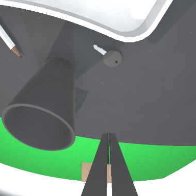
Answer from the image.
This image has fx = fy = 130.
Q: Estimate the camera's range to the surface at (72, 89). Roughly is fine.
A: Its depth is about 15 centimeters.
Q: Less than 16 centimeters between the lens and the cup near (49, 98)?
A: Yes.
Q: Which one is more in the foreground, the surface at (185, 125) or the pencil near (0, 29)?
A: The pencil near (0, 29), I think.
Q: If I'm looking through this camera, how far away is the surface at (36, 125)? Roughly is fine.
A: The surface at (36, 125) sits about 16 centimeters away.
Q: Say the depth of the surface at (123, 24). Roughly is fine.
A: 15 centimeters from the camera.
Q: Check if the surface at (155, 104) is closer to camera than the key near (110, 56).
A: No.
